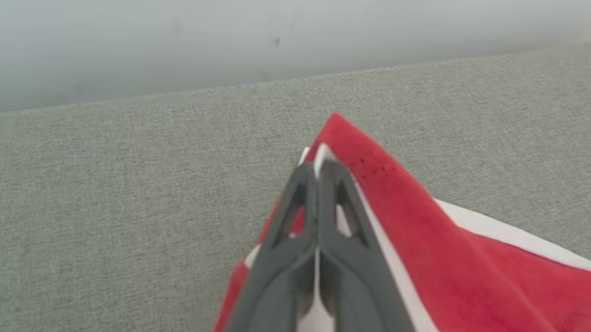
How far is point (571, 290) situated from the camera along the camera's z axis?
0.221 m

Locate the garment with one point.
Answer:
(517,316)

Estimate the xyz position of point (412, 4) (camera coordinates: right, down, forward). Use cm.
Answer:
(11.2, -15.5, 44.0)

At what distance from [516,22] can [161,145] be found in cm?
43.5

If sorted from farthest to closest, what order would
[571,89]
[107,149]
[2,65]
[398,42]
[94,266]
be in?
[398,42]
[2,65]
[571,89]
[107,149]
[94,266]

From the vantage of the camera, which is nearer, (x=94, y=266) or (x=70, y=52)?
(x=94, y=266)

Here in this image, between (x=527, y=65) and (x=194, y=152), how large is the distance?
251mm

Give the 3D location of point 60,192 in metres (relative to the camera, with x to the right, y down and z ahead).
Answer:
(-0.114, 0.012, 0.234)

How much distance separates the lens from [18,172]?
239mm

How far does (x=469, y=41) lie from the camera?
516mm

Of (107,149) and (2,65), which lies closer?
(107,149)

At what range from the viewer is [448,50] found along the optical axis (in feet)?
1.706

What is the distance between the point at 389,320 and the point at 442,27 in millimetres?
470

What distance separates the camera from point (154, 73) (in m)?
0.422

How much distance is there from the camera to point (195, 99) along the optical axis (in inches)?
11.21

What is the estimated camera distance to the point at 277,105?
288 mm

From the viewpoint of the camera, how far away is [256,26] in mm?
408

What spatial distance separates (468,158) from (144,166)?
0.181 metres
